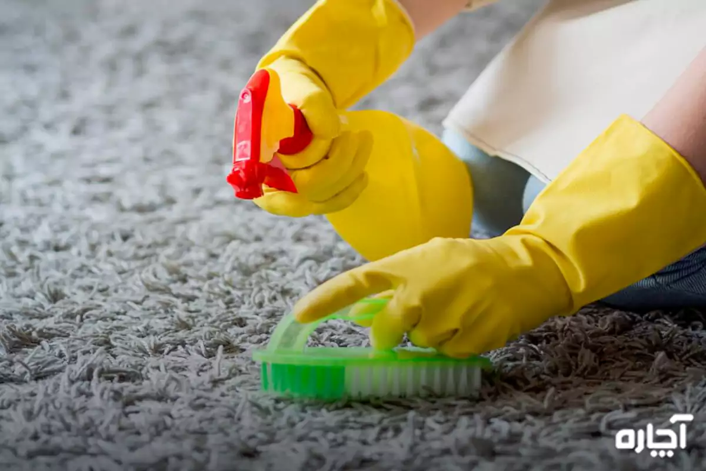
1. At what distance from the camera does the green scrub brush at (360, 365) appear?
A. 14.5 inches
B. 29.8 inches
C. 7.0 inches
B
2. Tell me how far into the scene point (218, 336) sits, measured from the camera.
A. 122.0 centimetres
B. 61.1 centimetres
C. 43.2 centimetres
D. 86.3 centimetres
D
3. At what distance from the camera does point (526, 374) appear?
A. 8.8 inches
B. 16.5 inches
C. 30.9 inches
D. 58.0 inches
C
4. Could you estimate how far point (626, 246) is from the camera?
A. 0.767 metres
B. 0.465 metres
A
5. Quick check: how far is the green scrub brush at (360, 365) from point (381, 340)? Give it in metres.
0.020 metres
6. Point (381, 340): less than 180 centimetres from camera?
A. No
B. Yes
B
